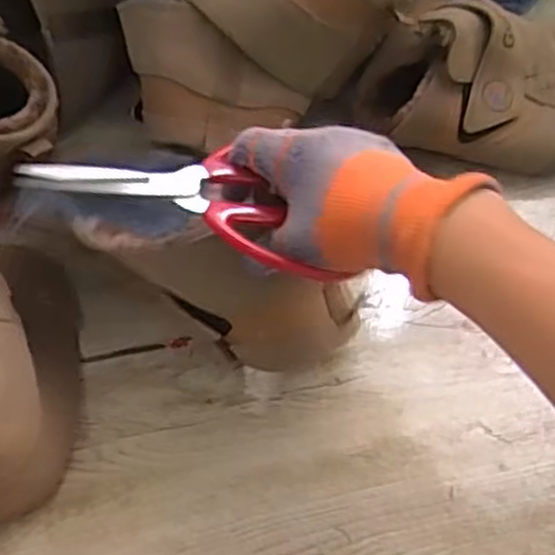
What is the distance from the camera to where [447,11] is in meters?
0.590

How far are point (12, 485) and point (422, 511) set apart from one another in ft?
0.819

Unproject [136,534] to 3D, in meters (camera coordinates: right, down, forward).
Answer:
(-0.089, 0.163, 0.468)

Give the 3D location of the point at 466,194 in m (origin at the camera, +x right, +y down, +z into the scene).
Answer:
(0.087, -0.038, 0.349)

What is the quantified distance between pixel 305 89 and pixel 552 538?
1.248 feet

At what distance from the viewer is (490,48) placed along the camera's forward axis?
0.588 metres

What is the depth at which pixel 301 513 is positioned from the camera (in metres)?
0.466

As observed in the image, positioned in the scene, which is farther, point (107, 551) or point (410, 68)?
point (410, 68)

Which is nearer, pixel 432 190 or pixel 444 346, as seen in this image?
pixel 432 190

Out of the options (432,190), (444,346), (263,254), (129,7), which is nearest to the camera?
(432,190)

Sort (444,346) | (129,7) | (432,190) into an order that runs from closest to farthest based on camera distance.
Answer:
(432,190) → (444,346) → (129,7)

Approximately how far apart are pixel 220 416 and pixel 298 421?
0.054 metres

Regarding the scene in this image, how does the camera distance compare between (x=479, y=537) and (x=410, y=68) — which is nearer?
(x=479, y=537)

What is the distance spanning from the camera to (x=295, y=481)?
478 millimetres

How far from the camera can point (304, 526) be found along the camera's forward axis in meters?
0.461

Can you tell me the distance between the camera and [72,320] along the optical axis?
22.16 inches

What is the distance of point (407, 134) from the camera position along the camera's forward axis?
0.602 metres

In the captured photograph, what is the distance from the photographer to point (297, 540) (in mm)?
458

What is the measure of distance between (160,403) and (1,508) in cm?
12.4

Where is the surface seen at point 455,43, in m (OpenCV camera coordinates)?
(0.135, -0.177, 0.579)

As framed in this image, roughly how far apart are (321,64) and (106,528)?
38.1 cm

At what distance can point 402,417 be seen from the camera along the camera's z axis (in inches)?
19.70

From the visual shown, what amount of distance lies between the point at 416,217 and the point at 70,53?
0.423 metres
